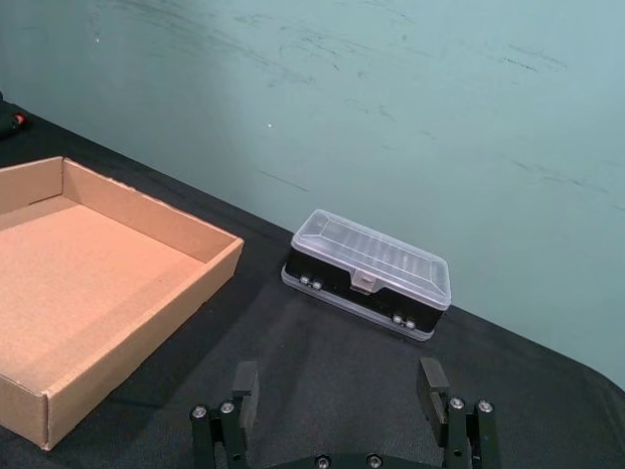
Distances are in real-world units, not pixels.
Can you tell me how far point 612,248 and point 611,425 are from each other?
0.34 m

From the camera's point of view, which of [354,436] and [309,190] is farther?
[309,190]

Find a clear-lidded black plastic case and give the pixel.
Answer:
[368, 274]

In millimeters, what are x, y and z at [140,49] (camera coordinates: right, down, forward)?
(-329, -353, 749)

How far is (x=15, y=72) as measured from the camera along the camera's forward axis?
34.09 inches

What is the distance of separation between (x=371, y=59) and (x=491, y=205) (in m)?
0.30

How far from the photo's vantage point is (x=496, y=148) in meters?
0.61

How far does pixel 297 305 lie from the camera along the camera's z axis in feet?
1.19

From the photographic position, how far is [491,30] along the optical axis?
1.834ft

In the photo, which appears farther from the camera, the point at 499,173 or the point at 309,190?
the point at 309,190

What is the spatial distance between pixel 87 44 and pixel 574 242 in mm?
959

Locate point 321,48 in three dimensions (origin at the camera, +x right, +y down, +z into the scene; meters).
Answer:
(0.015, -0.302, 0.644)

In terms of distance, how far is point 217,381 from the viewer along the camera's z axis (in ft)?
0.86

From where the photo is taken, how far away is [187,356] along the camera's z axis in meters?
0.27

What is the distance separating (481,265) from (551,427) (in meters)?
0.37

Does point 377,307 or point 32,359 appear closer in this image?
point 32,359

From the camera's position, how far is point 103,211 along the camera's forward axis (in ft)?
1.25

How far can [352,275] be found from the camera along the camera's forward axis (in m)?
0.36
